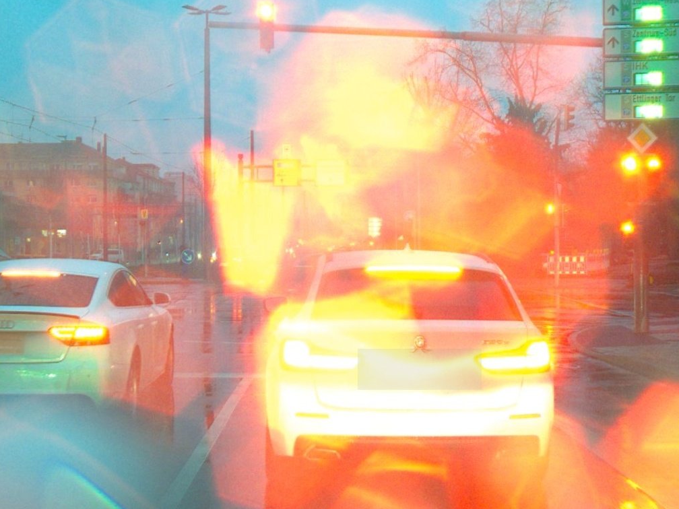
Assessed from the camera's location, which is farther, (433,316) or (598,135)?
(598,135)

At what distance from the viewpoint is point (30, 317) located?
853cm

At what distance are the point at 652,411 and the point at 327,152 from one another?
6710 centimetres

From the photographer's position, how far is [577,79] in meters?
19.8

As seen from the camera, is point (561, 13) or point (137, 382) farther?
point (561, 13)

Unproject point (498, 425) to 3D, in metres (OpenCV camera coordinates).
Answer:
(0.90, 0.92, 6.14)

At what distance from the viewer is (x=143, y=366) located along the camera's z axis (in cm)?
899

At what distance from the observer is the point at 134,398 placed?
343 inches

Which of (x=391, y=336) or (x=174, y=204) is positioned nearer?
(x=391, y=336)

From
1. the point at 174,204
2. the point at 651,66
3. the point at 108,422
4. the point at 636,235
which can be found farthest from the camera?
the point at 174,204

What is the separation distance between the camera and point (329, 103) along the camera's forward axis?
7241 cm

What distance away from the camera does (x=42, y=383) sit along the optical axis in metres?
8.45

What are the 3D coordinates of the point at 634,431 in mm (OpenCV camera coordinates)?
(1658, 948, 6084)

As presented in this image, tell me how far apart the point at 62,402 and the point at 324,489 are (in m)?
3.17

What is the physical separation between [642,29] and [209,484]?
1569 centimetres

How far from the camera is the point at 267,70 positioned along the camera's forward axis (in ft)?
236

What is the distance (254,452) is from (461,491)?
1.18 m

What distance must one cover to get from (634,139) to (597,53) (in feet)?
5.38

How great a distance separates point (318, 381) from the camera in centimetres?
619

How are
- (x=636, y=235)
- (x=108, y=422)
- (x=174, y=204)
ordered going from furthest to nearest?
(x=174, y=204) > (x=108, y=422) > (x=636, y=235)

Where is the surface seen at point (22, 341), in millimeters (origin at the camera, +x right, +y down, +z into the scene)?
(-2460, 648, 8506)

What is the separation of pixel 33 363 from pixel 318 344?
323 centimetres

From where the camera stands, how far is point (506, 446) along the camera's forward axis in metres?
6.16
